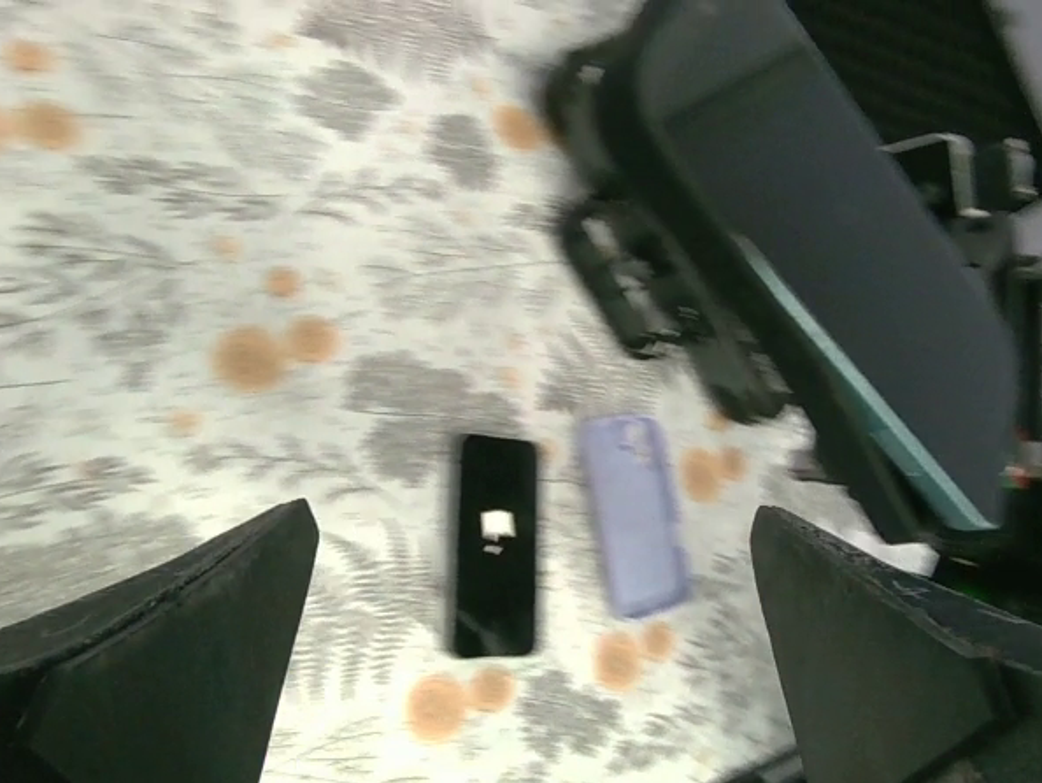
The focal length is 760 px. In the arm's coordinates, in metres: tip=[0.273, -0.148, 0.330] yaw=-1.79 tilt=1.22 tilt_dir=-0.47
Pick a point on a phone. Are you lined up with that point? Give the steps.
Phone: at (495, 517)
Going straight down, the gripper lands at: (199, 591)
Gap right in the image ≈ 0.178 m
Gap up in the image ≈ 0.056 m
Image right, in the arm's axes = (cos(yaw), sin(yaw)) = (cos(-1.79), sin(-1.79)) = (-0.217, -0.976)
Image up, in the arm's axes = (-sin(yaw), cos(yaw)) = (0.976, -0.217)
Move = gap right · image right + gap up · image up = 0.178 · (-0.217, -0.976) + 0.056 · (0.976, -0.217) = (0.016, -0.186) m
New position = tip + move = (0.273, -0.148) + (0.016, -0.186) = (0.289, -0.334) m
Distance to move = √(0.016² + (-0.186)²) = 0.187 m
Lined up (within 0.02 m)? 0.187 ≥ 0.02, so no
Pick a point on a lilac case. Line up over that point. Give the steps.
Lilac case: at (625, 455)
Going straight down, the gripper lands at: (199, 591)
Gap right in the image ≈ 0.295 m
Gap up in the image ≈ 0.115 m
Image right, in the arm's axes = (cos(yaw), sin(yaw)) = (cos(-1.79), sin(-1.79)) = (-0.217, -0.976)
Image up, in the arm's axes = (-sin(yaw), cos(yaw)) = (0.976, -0.217)
Move = gap right · image right + gap up · image up = 0.295 · (-0.217, -0.976) + 0.115 · (0.976, -0.217) = (0.048, -0.313) m
New position = tip + move = (0.273, -0.148) + (0.048, -0.313) = (0.321, -0.461) m
Distance to move = √(0.048² + (-0.313)²) = 0.317 m
Lined up to begin with (within 0.02 m)? 0.317 ≥ 0.02, so no
